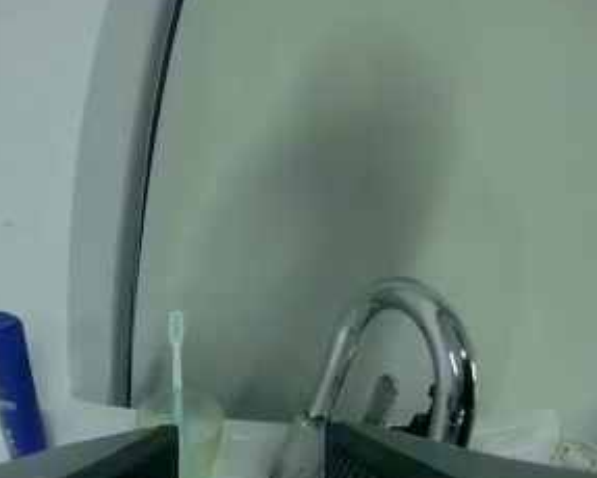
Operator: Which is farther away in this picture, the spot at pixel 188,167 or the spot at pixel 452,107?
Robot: the spot at pixel 452,107
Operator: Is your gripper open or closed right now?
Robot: Your gripper is open, with a gap between its two dark fingers.
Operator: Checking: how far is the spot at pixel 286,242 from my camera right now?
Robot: 452 millimetres
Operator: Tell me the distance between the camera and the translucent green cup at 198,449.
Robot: 221 millimetres
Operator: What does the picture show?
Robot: It shows a curved chrome faucet, a toothbrush standing in a translucent cup and a blue container at the left, in front of a large greenish-grey surface with a blurry dark shape on it.
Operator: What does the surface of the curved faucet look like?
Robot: It is smooth and shiny, with bright and dark reflections along its curve.
